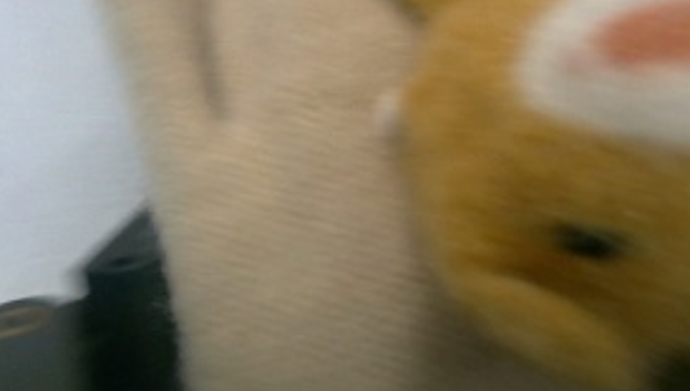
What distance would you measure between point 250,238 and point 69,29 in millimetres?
79

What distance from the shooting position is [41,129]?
12.0cm

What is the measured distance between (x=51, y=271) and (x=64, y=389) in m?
0.056

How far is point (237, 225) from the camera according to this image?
0.078m

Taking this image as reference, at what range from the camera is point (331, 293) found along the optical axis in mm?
73

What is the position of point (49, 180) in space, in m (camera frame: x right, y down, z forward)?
(-0.060, -0.003, 0.118)

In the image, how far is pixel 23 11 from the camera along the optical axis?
12.7 cm

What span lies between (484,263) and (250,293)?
0.031 metres

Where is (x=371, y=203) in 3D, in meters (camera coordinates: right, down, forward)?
(0.004, 0.001, 0.075)

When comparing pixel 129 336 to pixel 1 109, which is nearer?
pixel 129 336

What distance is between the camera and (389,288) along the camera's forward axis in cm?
7.2

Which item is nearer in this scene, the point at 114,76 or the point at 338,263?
the point at 338,263

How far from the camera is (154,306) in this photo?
3.16 inches

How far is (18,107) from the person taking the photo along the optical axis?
0.400 ft

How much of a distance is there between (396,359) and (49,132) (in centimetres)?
9.1

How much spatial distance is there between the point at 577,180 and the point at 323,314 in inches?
1.43

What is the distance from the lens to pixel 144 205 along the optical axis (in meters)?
0.113

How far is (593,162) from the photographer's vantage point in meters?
0.062

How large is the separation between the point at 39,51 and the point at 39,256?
1.74 inches

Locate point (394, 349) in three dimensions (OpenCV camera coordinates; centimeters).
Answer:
(0.6, 2.0, 7.0)
